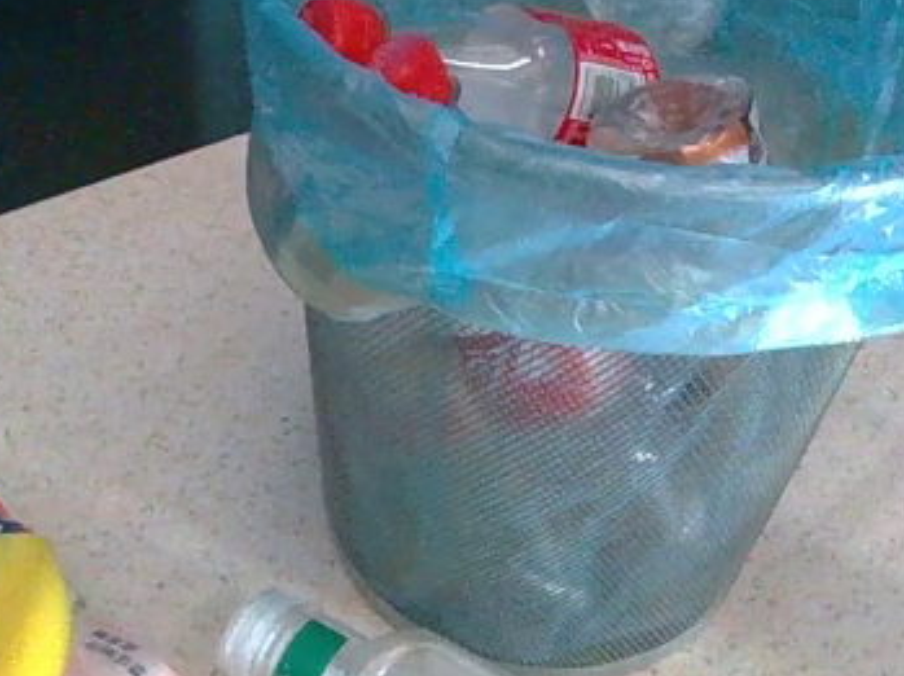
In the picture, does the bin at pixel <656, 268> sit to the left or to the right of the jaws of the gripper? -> right
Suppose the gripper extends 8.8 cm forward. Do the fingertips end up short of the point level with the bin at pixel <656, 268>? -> Yes.
